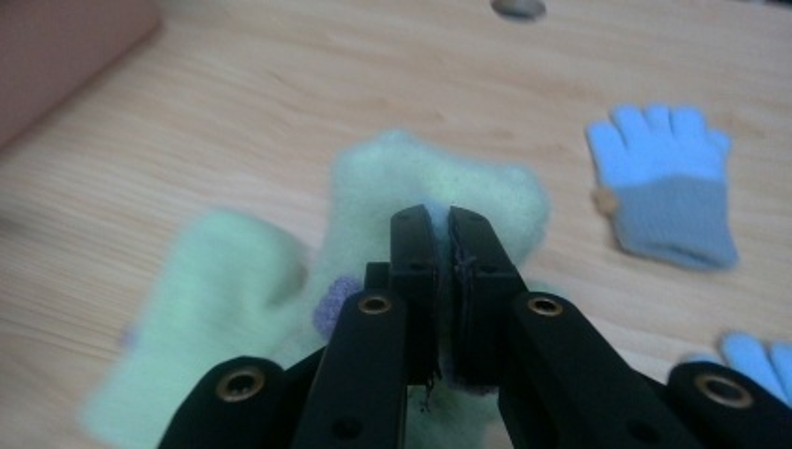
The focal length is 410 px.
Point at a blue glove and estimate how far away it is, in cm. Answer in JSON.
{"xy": [662, 154], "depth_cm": 24.7}
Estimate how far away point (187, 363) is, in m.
0.170
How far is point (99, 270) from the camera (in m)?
0.215
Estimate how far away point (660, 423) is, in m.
0.046
